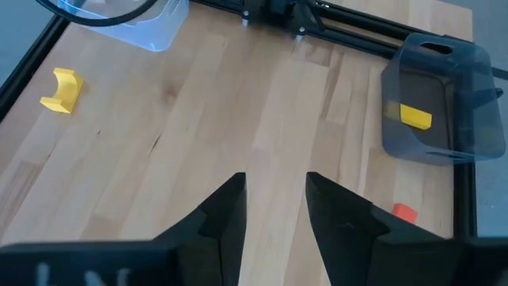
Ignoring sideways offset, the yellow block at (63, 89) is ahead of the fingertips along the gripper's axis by 30.6 cm.
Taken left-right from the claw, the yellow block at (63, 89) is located 31.3 cm left.
